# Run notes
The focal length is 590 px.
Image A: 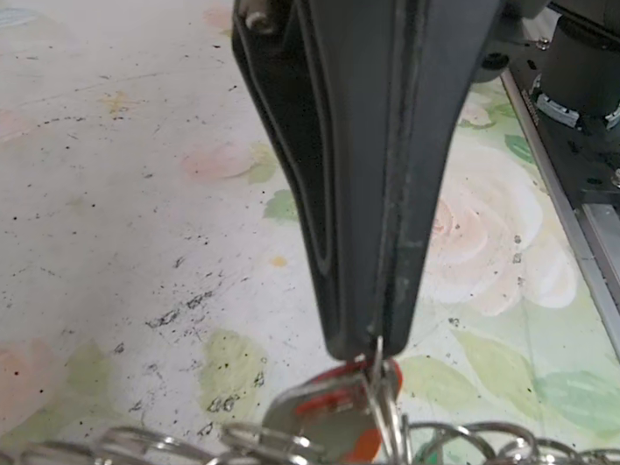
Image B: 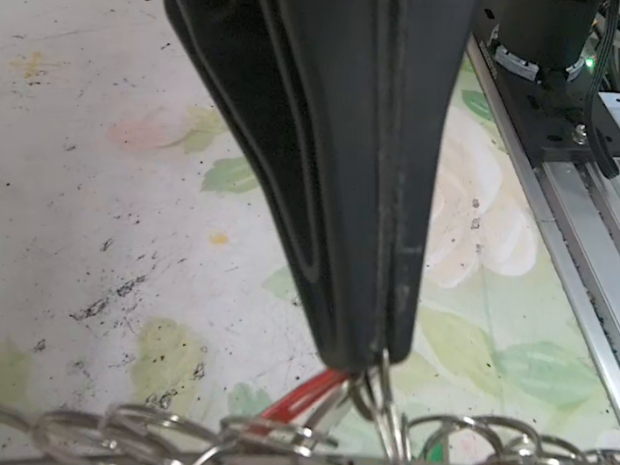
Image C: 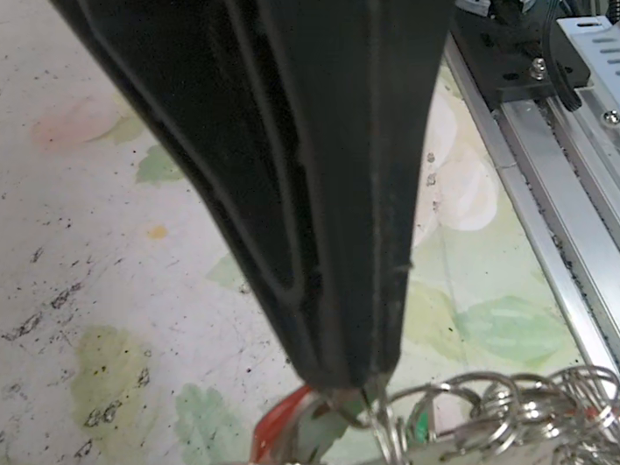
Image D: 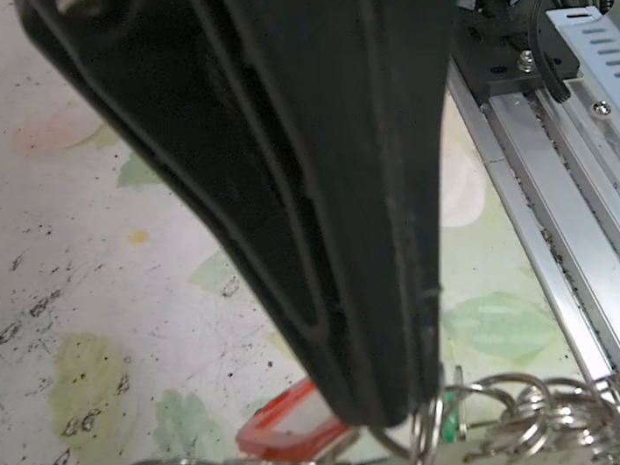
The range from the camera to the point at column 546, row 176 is 29.4 centimeters.
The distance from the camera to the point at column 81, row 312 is 26.7 centimeters.
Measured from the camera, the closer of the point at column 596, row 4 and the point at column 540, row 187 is the point at column 540, row 187.
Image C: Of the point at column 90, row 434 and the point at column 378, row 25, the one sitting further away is the point at column 90, row 434.
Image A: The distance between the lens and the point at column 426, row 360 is 28.0 centimeters.
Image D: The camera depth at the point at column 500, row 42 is 34.0 centimeters.
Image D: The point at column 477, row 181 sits 29.3 centimeters from the camera.
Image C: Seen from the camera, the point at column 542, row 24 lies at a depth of 35.2 centimeters.
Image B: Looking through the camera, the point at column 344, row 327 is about 8.5 centimeters away.
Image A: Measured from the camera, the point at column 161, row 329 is 29.1 centimeters away.
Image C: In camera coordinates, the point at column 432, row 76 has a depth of 7.6 centimeters.
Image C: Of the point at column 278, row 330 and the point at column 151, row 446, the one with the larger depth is the point at column 151, row 446.
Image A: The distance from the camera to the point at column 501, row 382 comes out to 27.3 centimeters.
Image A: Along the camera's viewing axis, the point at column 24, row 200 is 35.0 centimeters out.
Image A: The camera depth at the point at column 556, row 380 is 27.3 centimeters.
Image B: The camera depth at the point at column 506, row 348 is 26.6 centimeters.
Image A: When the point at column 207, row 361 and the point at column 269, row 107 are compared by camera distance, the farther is the point at column 207, row 361.
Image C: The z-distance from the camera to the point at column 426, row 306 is 25.9 centimeters.
